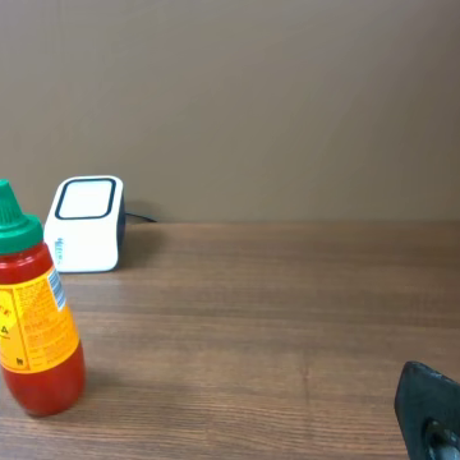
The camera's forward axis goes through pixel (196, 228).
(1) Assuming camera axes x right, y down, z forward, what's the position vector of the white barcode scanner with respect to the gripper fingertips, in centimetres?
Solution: (-13.5, -4.2, 41.2)
